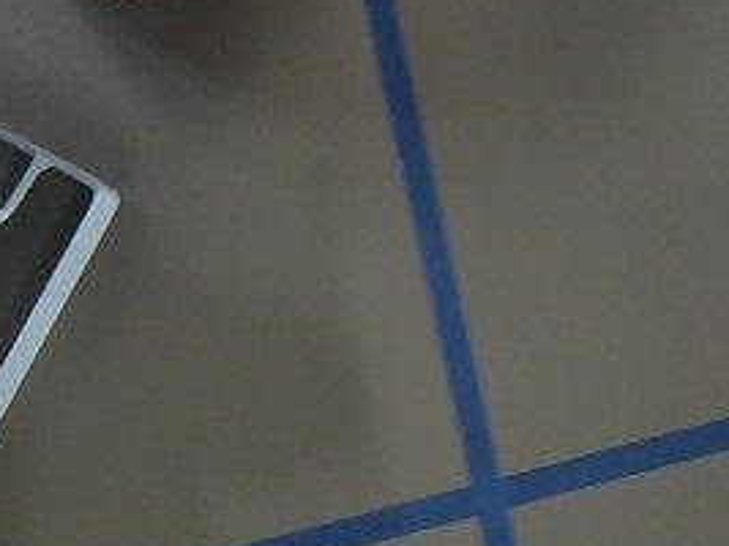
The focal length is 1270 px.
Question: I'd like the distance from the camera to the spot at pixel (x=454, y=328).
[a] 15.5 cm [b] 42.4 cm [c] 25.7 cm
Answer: b

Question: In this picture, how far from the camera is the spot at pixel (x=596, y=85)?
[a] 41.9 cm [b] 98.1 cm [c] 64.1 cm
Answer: a

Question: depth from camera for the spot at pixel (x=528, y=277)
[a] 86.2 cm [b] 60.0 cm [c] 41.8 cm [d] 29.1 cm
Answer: c

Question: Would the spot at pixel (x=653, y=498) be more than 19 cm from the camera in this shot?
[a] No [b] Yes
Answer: b

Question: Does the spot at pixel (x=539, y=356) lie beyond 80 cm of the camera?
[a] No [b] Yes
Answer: a

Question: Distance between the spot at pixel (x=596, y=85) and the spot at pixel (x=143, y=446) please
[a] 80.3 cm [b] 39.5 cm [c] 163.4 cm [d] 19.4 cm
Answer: d

